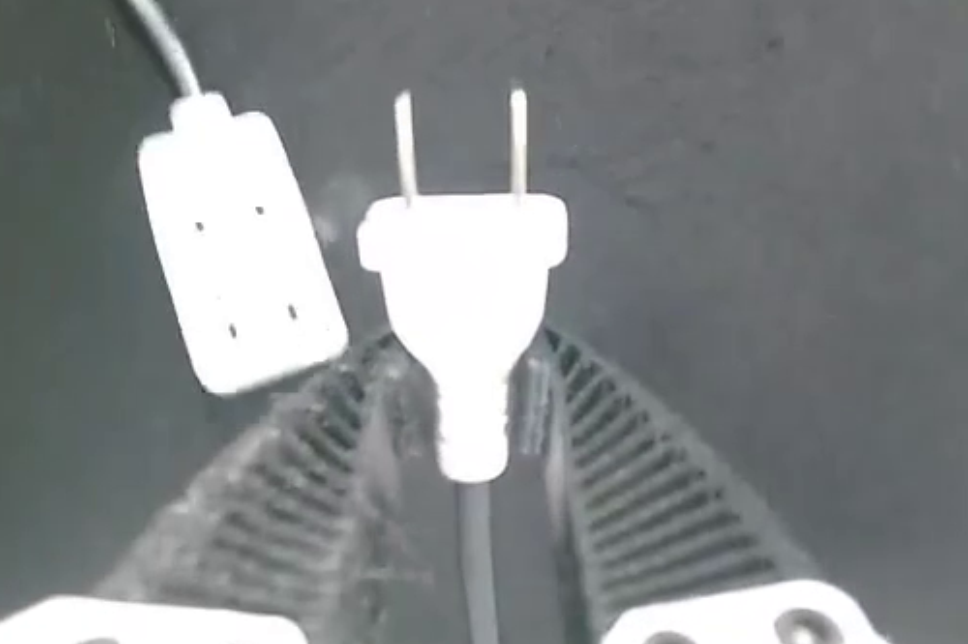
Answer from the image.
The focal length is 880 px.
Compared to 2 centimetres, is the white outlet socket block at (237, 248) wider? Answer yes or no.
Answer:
yes
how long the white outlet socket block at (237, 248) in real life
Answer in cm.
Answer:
6.1 centimetres
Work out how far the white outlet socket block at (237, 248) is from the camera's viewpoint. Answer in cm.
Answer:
17.6 centimetres
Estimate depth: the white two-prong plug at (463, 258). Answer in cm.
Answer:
11.7 centimetres
